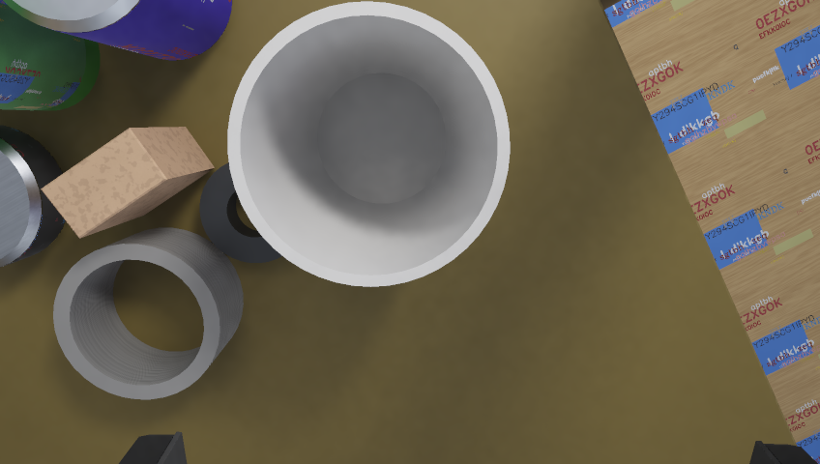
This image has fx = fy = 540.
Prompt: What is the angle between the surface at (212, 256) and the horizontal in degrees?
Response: 90

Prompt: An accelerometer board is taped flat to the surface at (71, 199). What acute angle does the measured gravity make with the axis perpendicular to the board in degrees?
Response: 0

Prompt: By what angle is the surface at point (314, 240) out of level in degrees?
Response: 89

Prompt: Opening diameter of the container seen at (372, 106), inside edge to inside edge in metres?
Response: 0.094

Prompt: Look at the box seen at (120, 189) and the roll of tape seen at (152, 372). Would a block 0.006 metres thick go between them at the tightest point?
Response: yes

